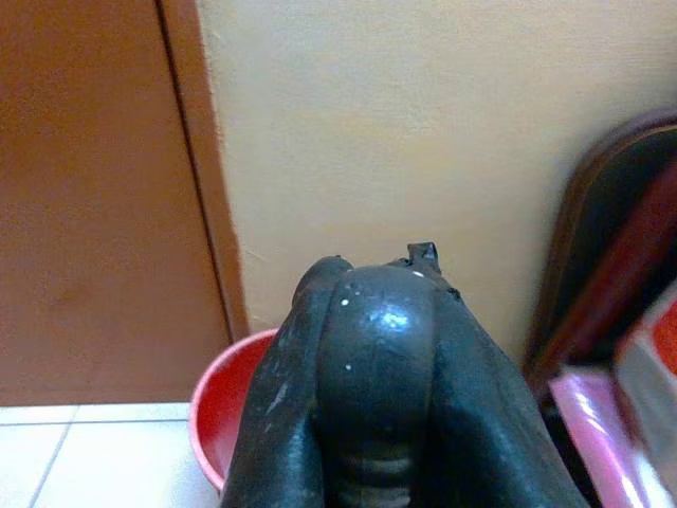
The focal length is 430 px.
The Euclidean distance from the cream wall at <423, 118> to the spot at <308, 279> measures 0.42 m.
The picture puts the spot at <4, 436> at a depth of 0.83 m.
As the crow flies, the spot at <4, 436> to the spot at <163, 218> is 0.64 m.
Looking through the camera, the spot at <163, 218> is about 0.56 m away.
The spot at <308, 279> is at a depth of 0.08 m.
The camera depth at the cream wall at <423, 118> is 0.46 m.
